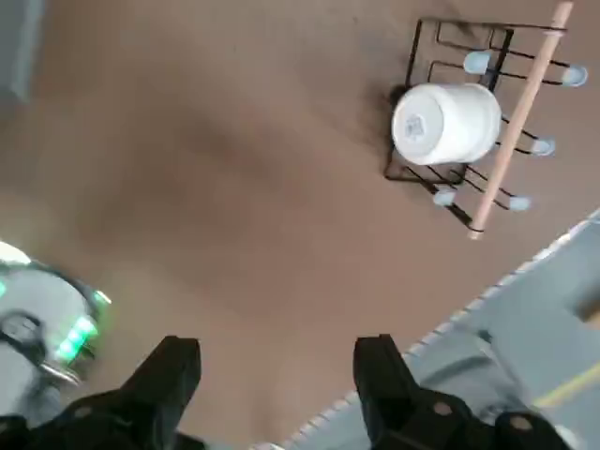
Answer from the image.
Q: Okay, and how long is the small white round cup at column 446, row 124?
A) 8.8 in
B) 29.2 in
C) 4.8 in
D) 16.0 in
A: C)
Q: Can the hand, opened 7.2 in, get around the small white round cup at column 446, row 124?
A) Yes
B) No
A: A)
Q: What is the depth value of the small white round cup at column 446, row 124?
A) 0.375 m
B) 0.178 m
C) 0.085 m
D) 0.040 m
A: A)
